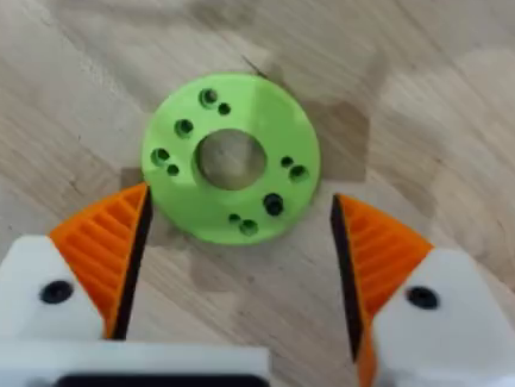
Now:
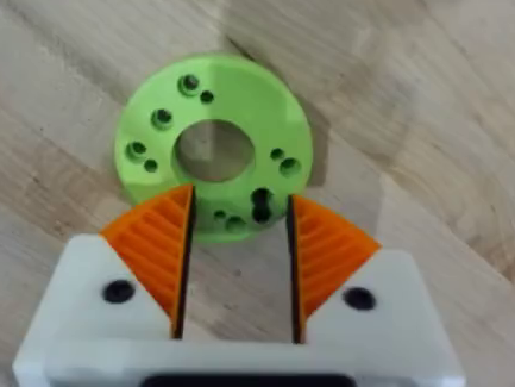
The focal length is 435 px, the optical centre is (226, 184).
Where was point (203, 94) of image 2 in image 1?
[221, 106]
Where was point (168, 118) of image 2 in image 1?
[190, 127]
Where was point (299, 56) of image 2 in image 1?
[308, 76]
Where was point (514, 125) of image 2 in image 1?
out of view
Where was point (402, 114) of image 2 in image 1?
[405, 130]
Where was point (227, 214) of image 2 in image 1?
[241, 218]
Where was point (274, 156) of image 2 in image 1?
[284, 164]
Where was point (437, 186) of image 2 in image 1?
[442, 199]
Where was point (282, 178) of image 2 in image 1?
[291, 184]
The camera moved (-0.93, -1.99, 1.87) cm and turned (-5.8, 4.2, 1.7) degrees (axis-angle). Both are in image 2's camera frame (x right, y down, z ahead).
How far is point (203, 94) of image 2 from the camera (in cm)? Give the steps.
In image 1: (221, 106)
Lens distortion: small
With the camera's turn undone = (221, 106) rotated by (5.8, -4.2, -1.7) degrees = (185, 60)
Disparity in y = 60 - 94 = -34 px
Pixels from centre = 60 - 184 = -124 px
Depth = (focal length * move down - pixels from centre * move ahead) / disparity = (435 * (-1.99) - (-124) * 1.87) / (-34) = (-865.65 - (-231.88)) / (-34) = -633.77 / (-34) = 18.6 cm
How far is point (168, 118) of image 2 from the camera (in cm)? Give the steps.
In image 1: (190, 127)
Lens distortion: small
With the camera's turn undone = (190, 127) rotated by (5.8, -4.2, -1.7) degrees = (154, 82)
Disparity in y = 82 - 118 = -36 px
Pixels from centre = 82 - 184 = -102 px
Depth = (focal length * move down - pixels from centre * move ahead) / disparity = (435 * (-1.99) - (-102) * 1.87) / (-36) = (-865.65 - (-190.74)) / (-36) = -674.91 / (-36) = 18.7 cm
